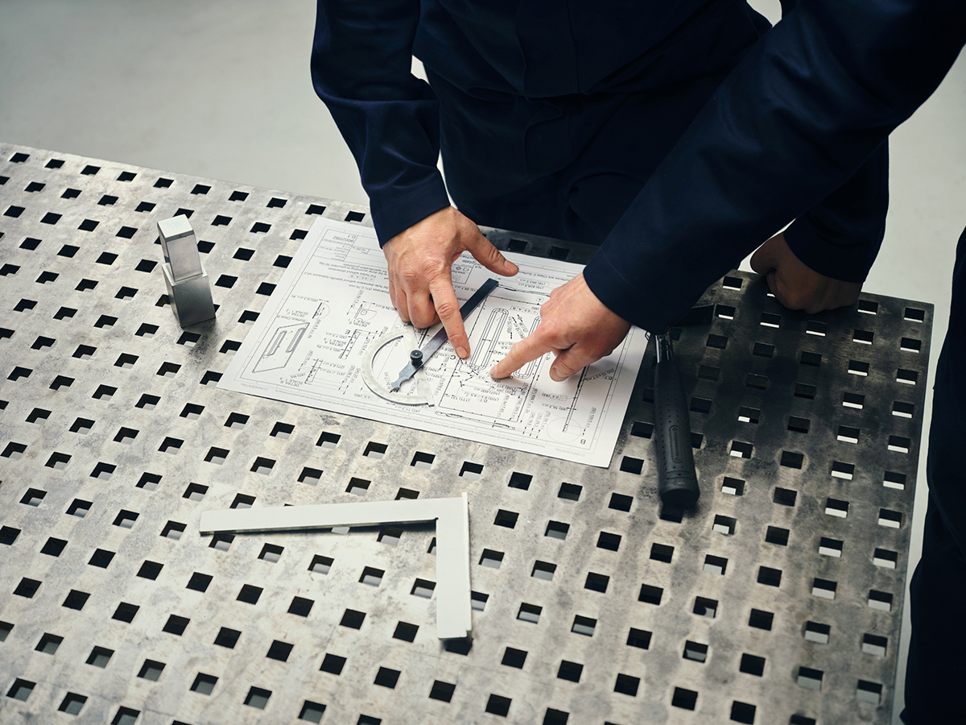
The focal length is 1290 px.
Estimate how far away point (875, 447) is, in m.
1.308
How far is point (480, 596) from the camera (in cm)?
121.2
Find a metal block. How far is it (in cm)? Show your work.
Location: (179, 247)
Opposite edges: (171, 217), (188, 279)
Apparent span = √((188 − 171)² + (279 − 217)²) = 64 px
Real span ≈ 6.7 cm
Distance = focal length × real span / apparent span = 1290 × 6.7 / 64 = 135.0 cm
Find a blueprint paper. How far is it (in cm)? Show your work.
Location: (456, 390)
Opposite edges: (259, 314), (627, 401)
Apparent span = √((627 − 259)² + (401 − 314)²) = 378 px
Real span ≈ 40.9 cm
Distance = focal length × real span / apparent span = 1290 × 40.9 / 378 = 139.6 cm
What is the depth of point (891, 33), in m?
1.197
